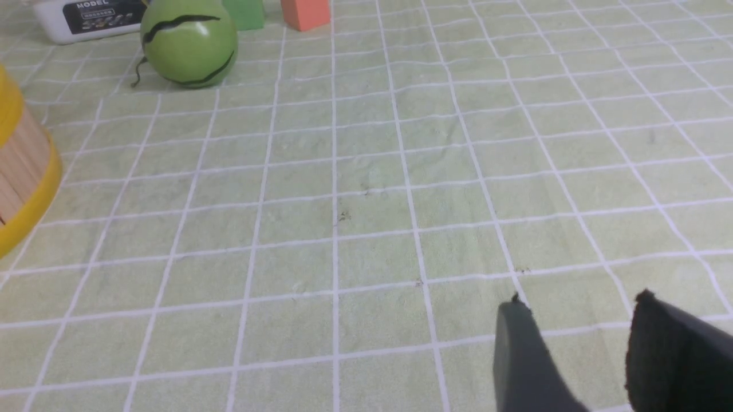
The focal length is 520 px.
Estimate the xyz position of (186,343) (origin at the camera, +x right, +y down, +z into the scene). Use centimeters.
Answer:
(-9.0, 6.6, 26.0)

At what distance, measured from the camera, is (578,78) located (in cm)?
42.3

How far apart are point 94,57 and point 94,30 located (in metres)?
0.041

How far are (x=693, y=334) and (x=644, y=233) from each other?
8.72 inches

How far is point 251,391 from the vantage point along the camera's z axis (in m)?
0.238

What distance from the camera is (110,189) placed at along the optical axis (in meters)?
0.355

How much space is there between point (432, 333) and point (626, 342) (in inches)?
3.55

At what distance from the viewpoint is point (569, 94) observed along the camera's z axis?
407mm

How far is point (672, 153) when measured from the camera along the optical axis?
0.344m

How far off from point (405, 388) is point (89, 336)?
6.42 inches

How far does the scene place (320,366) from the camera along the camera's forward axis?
24.6 cm

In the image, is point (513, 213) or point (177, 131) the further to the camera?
point (177, 131)

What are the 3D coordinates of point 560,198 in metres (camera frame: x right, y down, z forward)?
(0.120, -0.007, 0.321)

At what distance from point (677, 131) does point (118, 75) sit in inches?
18.29

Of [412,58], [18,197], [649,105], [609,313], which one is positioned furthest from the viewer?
[412,58]

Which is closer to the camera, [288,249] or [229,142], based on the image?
[288,249]

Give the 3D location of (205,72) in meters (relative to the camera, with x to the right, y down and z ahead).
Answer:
(-0.132, -0.113, 0.429)

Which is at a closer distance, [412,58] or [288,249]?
[288,249]

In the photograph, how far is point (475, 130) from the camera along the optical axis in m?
0.380

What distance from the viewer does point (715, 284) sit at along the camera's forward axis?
0.265m

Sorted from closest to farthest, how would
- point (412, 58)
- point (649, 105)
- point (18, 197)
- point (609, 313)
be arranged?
point (609, 313) → point (18, 197) → point (649, 105) → point (412, 58)

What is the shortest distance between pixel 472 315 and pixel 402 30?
344 millimetres

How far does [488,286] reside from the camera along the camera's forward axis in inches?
10.80
